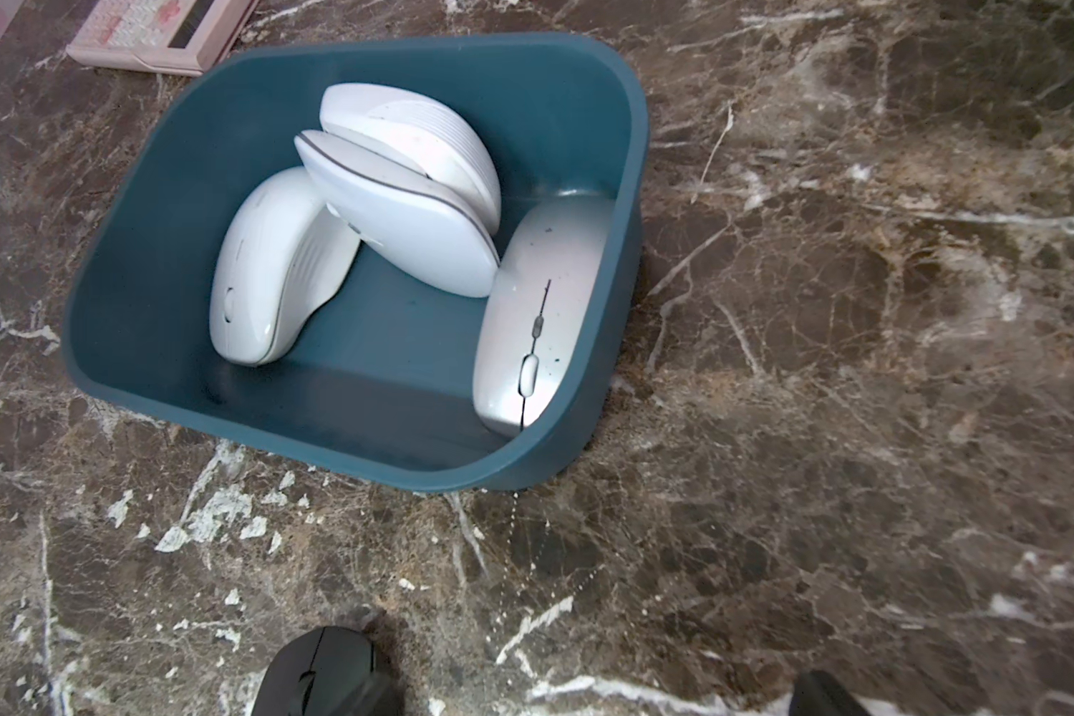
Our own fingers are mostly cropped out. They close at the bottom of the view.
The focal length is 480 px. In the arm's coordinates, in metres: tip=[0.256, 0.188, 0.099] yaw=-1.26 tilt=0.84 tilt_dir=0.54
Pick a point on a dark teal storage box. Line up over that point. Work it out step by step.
Dark teal storage box: pixel (361, 404)
Spot straight below the gripper: (652, 664)
Offset right in the picture ≈ -0.137 m
Offset up in the picture ≈ 0.106 m
Picture right, in the arm's axes = (cos(yaw), sin(yaw)) = (cos(-1.26), sin(-1.26)) = (0.306, -0.952)
Picture up, in the arm's axes = (-sin(yaw), cos(yaw)) = (0.952, 0.306)
Move = offset right × picture right + offset up × picture up = -0.137 × (0.306, -0.952) + 0.106 × (0.952, 0.306) = (0.059, 0.163) m
Goal = tip + move = (0.256, 0.188) + (0.059, 0.163) = (0.315, 0.351) m
Distance to move = √(0.059² + 0.163²) = 0.173 m
Lined up to begin with (within 0.02 m)? 0.173 ≥ 0.02, so no
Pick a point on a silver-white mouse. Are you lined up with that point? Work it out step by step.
Silver-white mouse: pixel (548, 271)
Spot straight below the gripper: (652, 664)
Offset right in the picture ≈ -0.032 m
Offset up in the picture ≈ 0.140 m
Picture right, in the arm's axes = (cos(yaw), sin(yaw)) = (cos(-1.26), sin(-1.26)) = (0.306, -0.952)
Picture up, in the arm's axes = (-sin(yaw), cos(yaw)) = (0.952, 0.306)
Move = offset right × picture right + offset up × picture up = -0.032 × (0.306, -0.952) + 0.140 × (0.952, 0.306) = (0.123, 0.073) m
Goal = tip + move = (0.256, 0.188) + (0.123, 0.073) = (0.379, 0.261) m
Distance to move = √(0.123² + 0.073²) = 0.143 m
Lined up (within 0.02 m)? 0.143 ≥ 0.02, so no
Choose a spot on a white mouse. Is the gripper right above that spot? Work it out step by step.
White mouse: pixel (286, 258)
Spot straight below the gripper: (652, 664)
Offset right in the picture ≈ -0.167 m
Offset up in the picture ≈ 0.169 m
Picture right, in the arm's axes = (cos(yaw), sin(yaw)) = (cos(-1.26), sin(-1.26)) = (0.306, -0.952)
Picture up, in the arm's axes = (-sin(yaw), cos(yaw)) = (0.952, 0.306)
Move = offset right × picture right + offset up × picture up = -0.167 × (0.306, -0.952) + 0.169 × (0.952, 0.306) = (0.110, 0.211) m
Goal = tip + move = (0.256, 0.188) + (0.110, 0.211) = (0.366, 0.399) m
Distance to move = √(0.110² + 0.211²) = 0.238 m
Lined up (within 0.02 m)? 0.238 ≥ 0.02, so no
